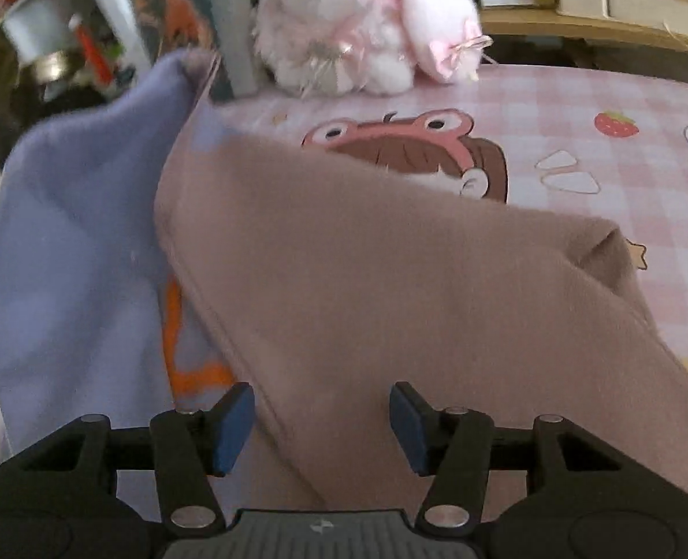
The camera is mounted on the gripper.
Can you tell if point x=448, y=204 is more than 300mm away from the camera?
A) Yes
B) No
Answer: B) No
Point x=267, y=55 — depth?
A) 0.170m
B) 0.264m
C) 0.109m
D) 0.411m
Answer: D) 0.411m
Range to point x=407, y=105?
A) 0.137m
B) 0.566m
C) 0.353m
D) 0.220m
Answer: C) 0.353m
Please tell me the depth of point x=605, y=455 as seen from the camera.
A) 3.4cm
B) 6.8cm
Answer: B) 6.8cm
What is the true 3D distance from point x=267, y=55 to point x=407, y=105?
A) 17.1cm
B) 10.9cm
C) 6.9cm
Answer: A) 17.1cm
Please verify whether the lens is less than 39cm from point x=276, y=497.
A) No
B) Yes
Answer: B) Yes
